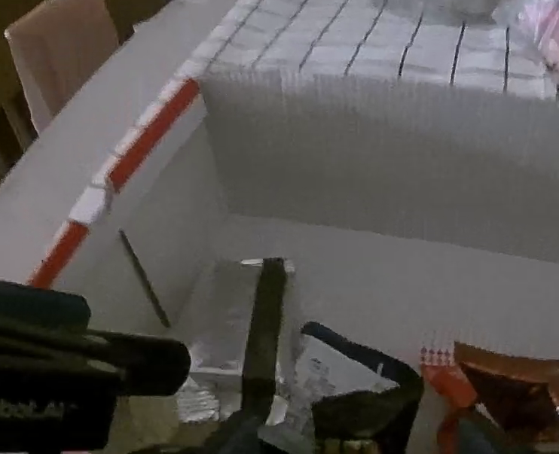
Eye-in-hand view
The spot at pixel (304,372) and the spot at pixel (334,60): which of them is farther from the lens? The spot at pixel (334,60).
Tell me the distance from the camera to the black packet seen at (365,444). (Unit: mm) 193 millimetres.
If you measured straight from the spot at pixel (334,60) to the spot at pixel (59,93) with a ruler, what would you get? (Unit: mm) 442 millimetres.
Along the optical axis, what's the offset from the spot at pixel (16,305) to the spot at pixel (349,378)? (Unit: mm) 66 millimetres.
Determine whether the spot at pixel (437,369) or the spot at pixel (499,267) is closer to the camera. The spot at pixel (437,369).
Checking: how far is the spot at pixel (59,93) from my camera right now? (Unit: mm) 756 millimetres.
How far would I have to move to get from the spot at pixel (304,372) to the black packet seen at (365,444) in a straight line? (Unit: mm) 58 millimetres.
